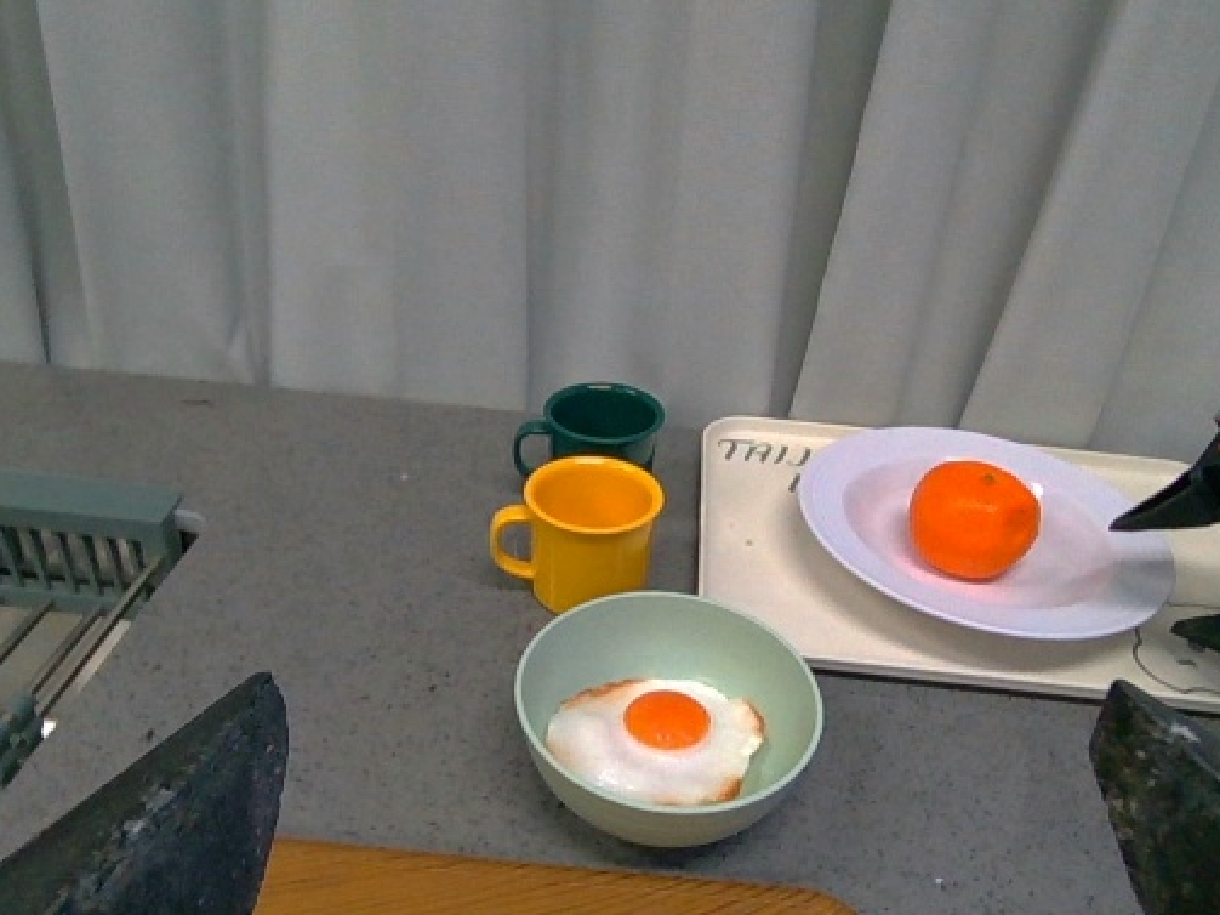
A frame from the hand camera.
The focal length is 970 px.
Work out how far the yellow mug at (576, 537) is from the orange at (973, 518). Measure in cm. Return JSON.
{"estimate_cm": 23.6}
Work out how far the white deep plate at (1092, 581) is from the pale green bowl at (634, 634). Measure in cm. Return JSON.
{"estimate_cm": 31.8}
Before I do anything, I need to know how wide the orange at (973, 518) is. Measure in cm. Return JSON.
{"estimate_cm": 7.2}
